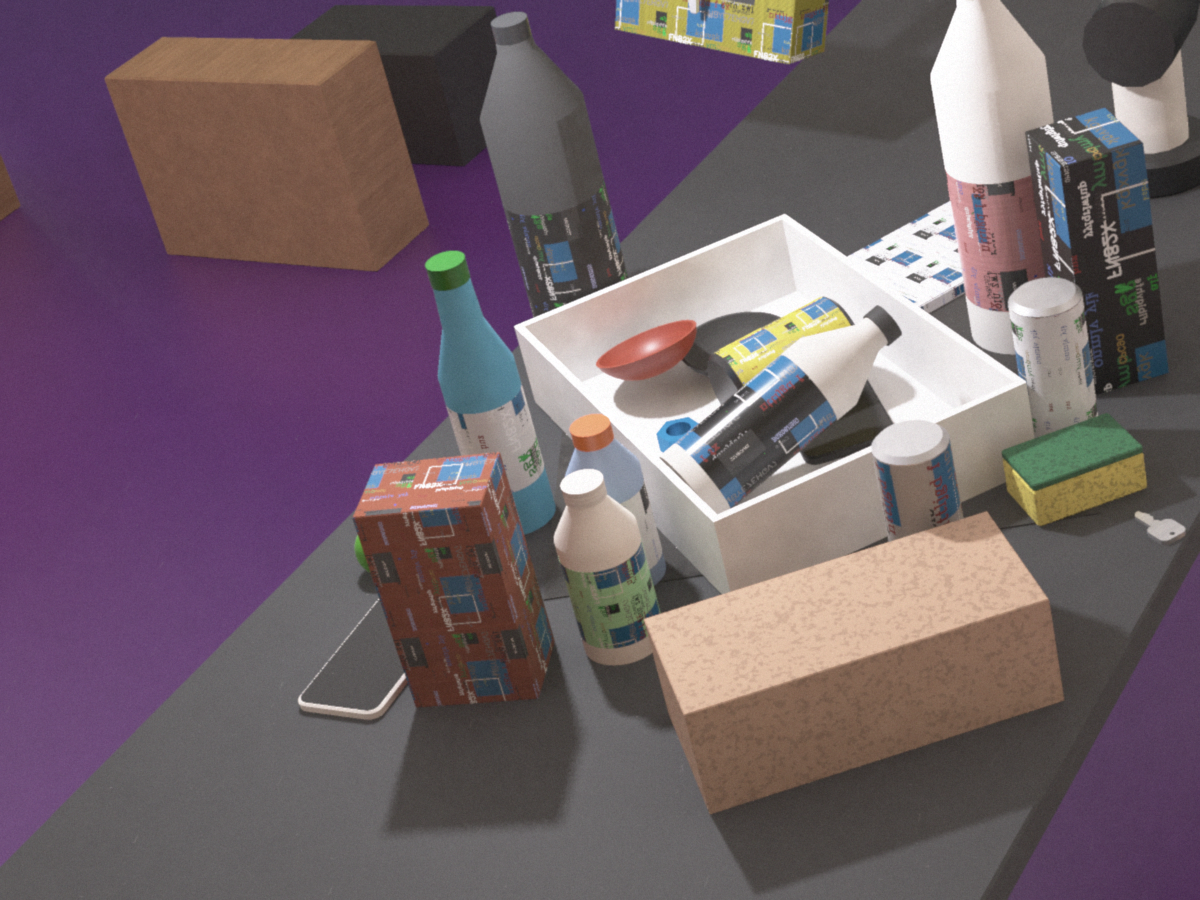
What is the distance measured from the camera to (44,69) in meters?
5.560

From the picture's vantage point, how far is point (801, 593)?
5.062 ft

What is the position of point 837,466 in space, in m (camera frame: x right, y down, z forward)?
(0.170, 0.012, 1.674)

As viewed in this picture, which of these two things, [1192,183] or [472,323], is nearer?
[472,323]

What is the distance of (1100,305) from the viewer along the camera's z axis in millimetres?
1776

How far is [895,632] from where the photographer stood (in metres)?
1.486

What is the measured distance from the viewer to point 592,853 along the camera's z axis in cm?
150.0

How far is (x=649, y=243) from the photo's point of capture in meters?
2.207

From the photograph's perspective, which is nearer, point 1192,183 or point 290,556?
point 1192,183

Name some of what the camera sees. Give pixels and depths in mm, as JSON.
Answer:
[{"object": "bottle", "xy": [779, 411], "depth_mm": 1744}, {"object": "sponge", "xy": [1074, 469], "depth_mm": 1672}]

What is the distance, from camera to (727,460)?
68.46 inches

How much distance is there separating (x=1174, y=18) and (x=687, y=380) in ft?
1.687

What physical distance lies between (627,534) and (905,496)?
19.4cm

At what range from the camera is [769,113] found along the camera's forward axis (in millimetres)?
2393

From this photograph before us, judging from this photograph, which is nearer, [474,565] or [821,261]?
[474,565]

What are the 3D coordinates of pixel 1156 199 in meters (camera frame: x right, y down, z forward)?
(0.489, -0.220, 2.060)

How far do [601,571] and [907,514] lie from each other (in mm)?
214

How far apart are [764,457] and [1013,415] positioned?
0.185m
